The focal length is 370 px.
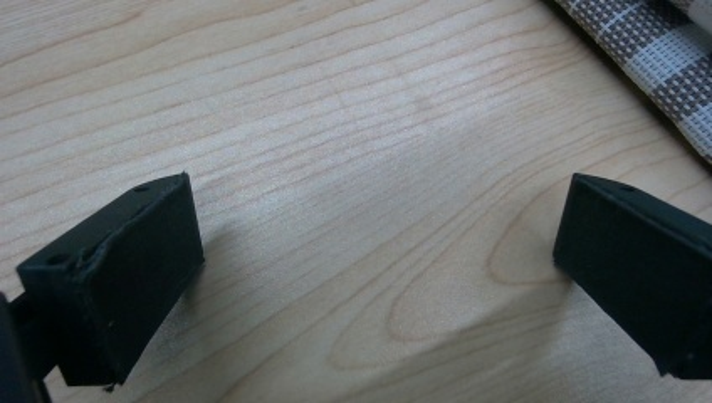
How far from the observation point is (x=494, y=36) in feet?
0.43

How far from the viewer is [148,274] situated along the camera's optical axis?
66 millimetres

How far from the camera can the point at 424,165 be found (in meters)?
0.11

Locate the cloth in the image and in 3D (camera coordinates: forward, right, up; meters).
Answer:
(655,51), at (0.114, 0.094, 0.047)

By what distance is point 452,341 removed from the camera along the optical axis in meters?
0.09

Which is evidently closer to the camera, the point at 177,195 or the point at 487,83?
the point at 177,195

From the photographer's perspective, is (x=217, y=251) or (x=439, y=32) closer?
(x=217, y=251)

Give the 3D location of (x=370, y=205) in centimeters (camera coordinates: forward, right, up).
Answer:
(10.5, 0.4, -0.1)

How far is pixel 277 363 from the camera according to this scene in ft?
0.29

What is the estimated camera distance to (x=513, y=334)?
94 millimetres

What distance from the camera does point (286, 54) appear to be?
0.405ft

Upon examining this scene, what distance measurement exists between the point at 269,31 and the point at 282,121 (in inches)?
1.48

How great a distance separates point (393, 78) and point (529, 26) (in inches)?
2.23

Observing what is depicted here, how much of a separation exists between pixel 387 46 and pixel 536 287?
0.09 m

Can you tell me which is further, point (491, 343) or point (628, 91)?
point (628, 91)

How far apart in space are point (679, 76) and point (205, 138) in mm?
146

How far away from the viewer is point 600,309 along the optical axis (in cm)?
9.6

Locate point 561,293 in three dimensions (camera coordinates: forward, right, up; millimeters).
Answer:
(98, 55, -25)
